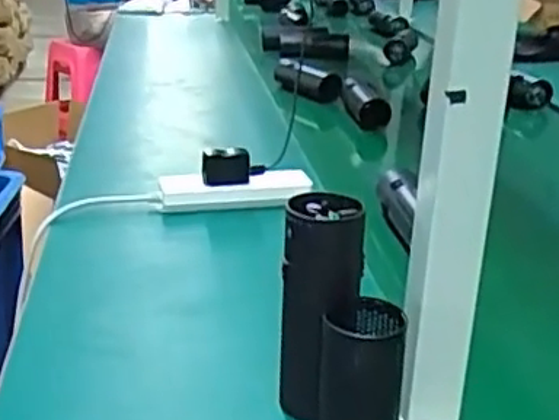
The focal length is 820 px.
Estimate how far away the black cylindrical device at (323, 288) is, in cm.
59.3
